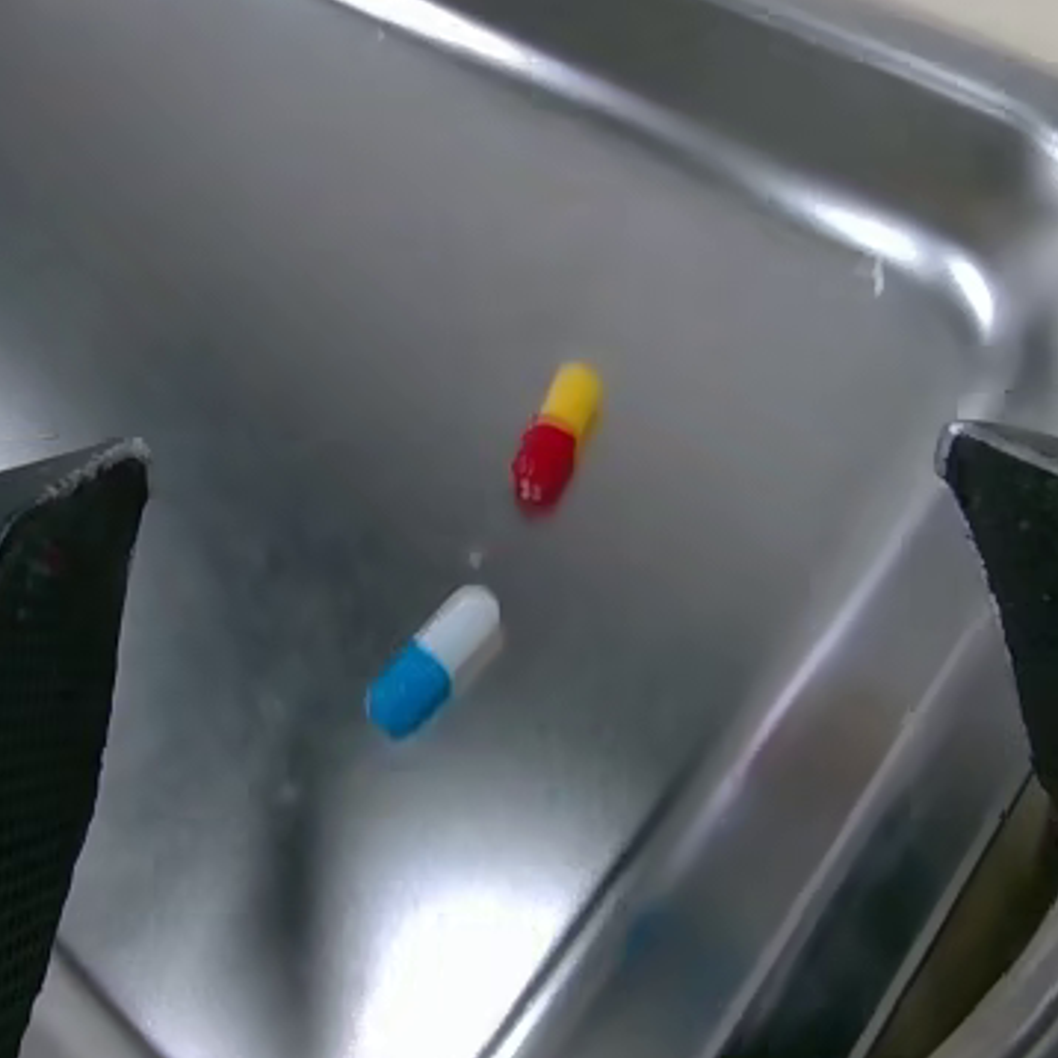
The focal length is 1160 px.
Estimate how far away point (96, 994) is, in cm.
13.1
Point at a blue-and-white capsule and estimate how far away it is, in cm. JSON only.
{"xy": [459, 636], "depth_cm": 15.3}
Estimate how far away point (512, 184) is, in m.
0.203
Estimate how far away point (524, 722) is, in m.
0.147
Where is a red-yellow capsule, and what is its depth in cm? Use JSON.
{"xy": [560, 429], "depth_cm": 16.8}
